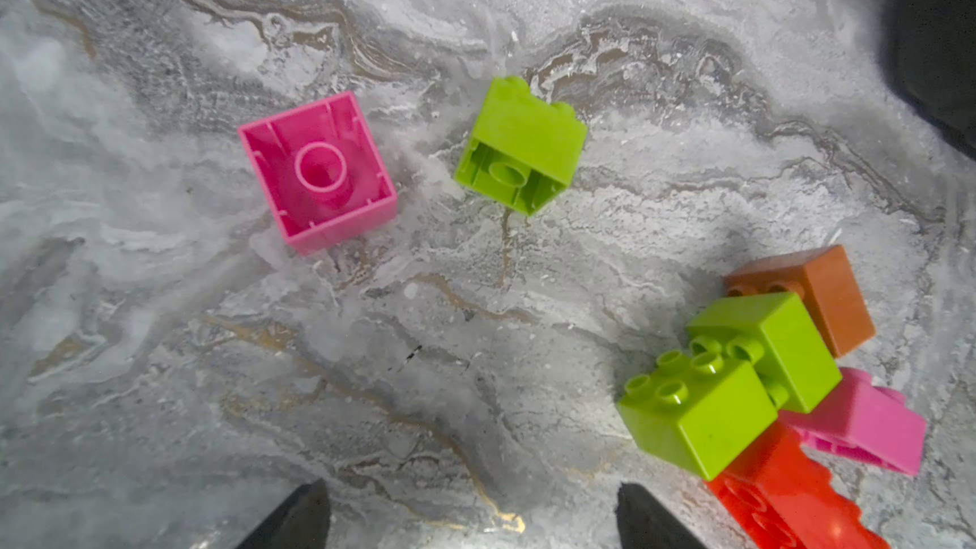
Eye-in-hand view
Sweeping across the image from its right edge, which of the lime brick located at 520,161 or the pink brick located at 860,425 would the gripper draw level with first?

the pink brick

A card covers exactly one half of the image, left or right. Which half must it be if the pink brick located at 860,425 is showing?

left

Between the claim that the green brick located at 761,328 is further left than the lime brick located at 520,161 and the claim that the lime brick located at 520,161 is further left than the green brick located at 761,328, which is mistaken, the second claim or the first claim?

the first claim

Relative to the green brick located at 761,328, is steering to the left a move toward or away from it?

away from

